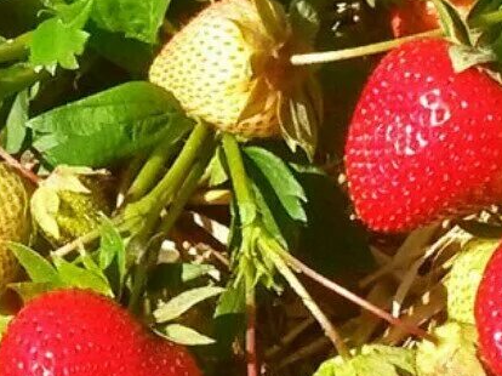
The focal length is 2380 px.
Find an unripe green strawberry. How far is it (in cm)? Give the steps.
Location: (238, 69)
Edge pixels: (182, 27), (312, 125)
Size in pixels = √((312 - 182)² + (125 - 27)²) = 163 px
Physical size ≈ 3.1 cm
Depth = focal length × physical size / size in pixels = 2380 × 3.1 / 163 = 45.3 cm
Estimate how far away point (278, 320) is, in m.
0.501
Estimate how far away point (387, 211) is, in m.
0.445
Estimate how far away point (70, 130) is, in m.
0.460
